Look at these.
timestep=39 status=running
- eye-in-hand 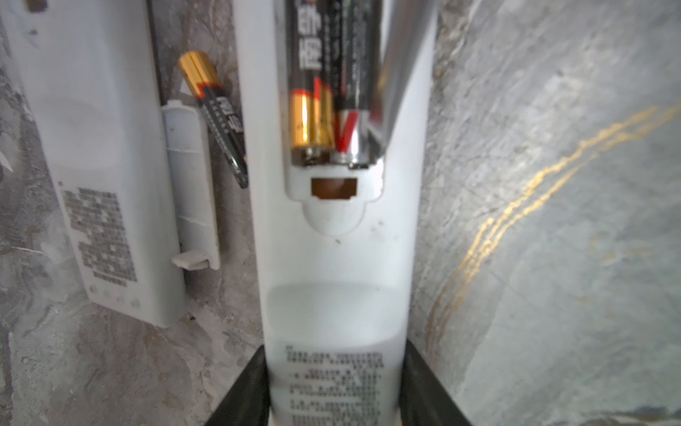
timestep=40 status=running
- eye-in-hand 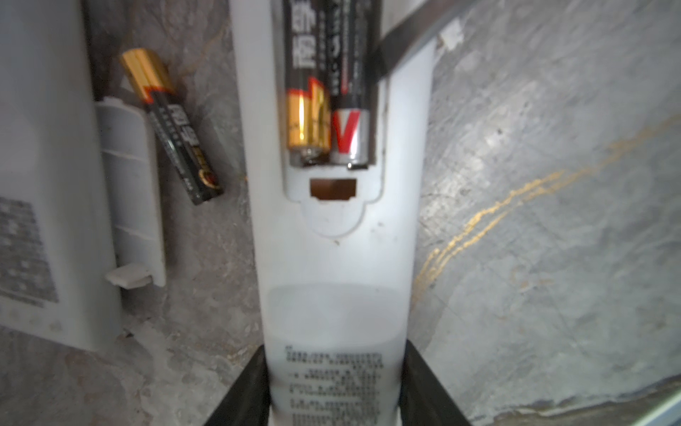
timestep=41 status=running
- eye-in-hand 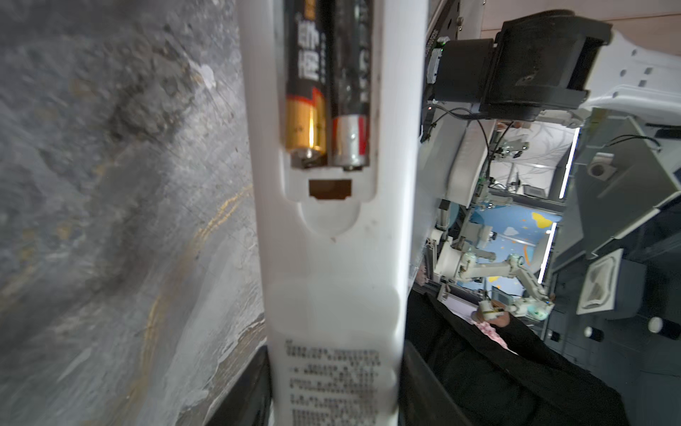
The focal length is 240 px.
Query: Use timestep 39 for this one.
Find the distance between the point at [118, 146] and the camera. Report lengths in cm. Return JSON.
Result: {"estimate_cm": 7.9}
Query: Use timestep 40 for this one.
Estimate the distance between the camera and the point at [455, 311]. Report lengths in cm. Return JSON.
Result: {"estimate_cm": 9.0}
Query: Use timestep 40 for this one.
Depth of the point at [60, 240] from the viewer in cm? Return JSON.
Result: {"estimate_cm": 7.5}
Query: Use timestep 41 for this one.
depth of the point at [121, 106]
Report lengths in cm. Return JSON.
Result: {"estimate_cm": 7.7}
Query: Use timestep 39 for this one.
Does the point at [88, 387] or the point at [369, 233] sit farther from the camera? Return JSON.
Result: {"estimate": "point at [88, 387]"}
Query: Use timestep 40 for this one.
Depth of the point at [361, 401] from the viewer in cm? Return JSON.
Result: {"estimate_cm": 8.0}
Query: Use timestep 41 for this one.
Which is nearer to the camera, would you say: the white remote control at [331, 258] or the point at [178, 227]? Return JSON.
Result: {"estimate": "white remote control at [331, 258]"}
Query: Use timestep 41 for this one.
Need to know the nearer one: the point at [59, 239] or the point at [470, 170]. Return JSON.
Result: {"estimate": "point at [59, 239]"}
